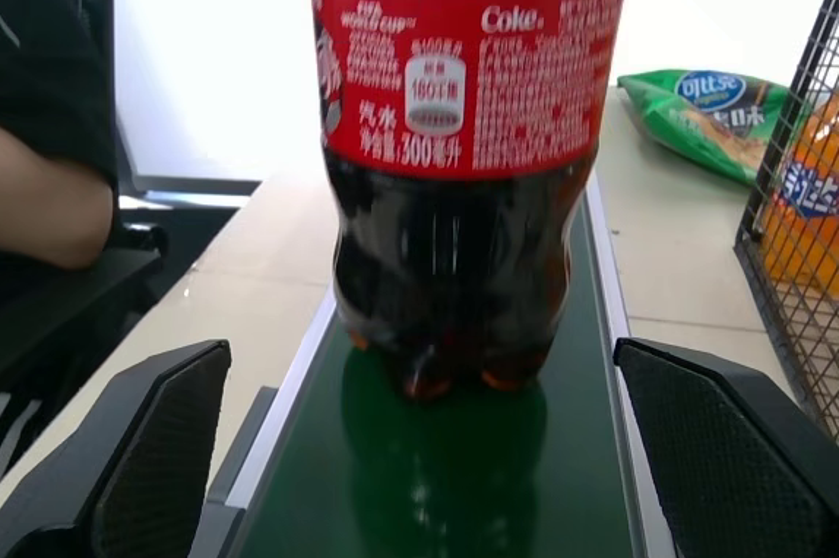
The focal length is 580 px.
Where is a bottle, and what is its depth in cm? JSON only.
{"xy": [464, 57], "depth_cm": 10.3}
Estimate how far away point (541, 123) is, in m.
0.111
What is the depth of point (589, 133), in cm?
12.1
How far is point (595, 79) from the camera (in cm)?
11.4
